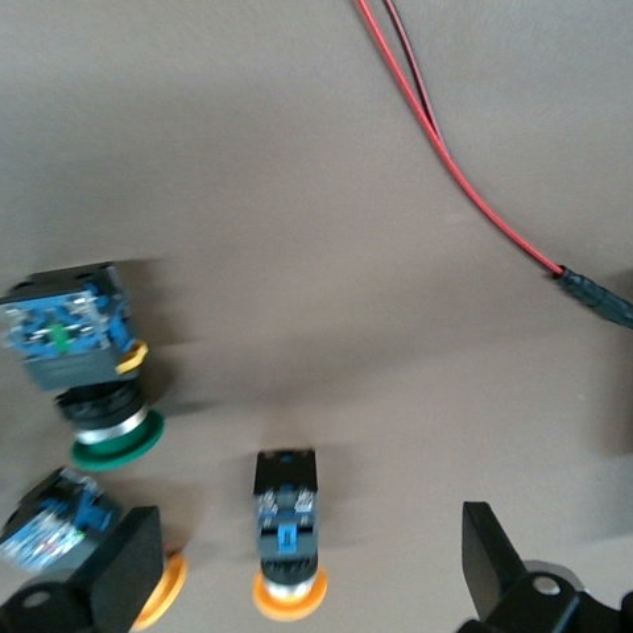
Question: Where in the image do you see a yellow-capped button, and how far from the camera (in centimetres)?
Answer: 286,534, 23.8 centimetres

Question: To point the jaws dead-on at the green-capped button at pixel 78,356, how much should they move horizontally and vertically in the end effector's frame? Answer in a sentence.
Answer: I'd say 9.0 centimetres left and 4.7 centimetres up.

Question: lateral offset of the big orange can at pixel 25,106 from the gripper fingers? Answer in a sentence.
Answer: I can't answer that: there isn't a big orange can in the photo.

